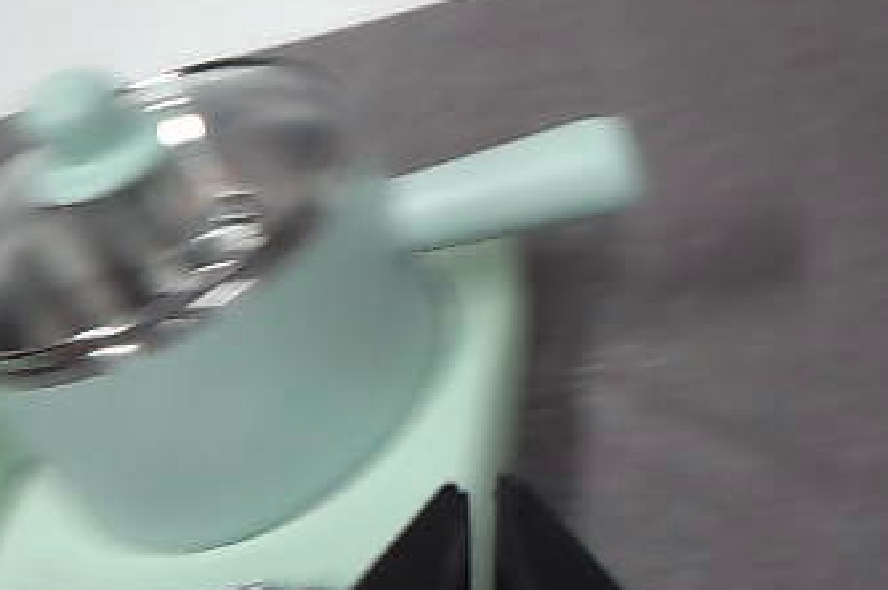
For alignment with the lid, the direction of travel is left.
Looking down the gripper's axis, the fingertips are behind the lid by 0.256 m.
